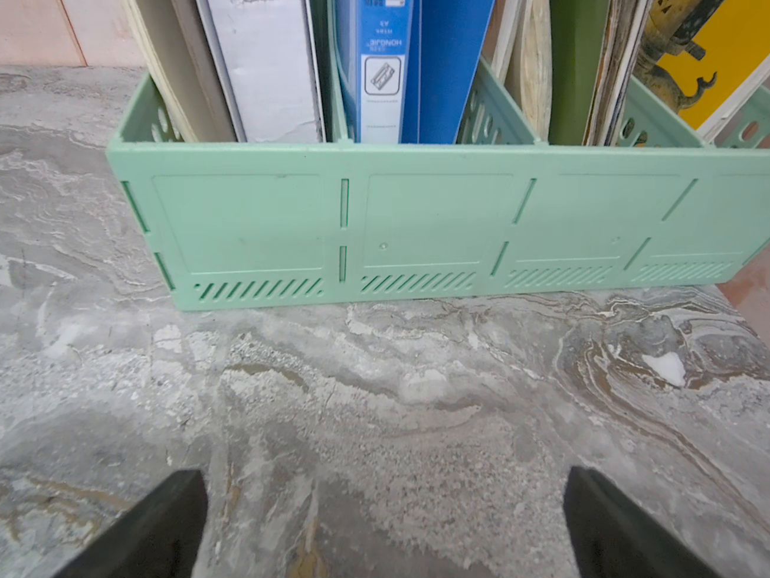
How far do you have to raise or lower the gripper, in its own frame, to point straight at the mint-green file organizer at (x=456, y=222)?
Up: 0.023m.
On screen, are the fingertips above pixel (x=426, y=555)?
Yes.
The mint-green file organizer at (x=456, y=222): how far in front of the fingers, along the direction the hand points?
0.108m.
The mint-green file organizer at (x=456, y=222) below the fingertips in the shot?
No.
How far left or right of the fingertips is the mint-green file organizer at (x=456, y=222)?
Right: 0.030m.
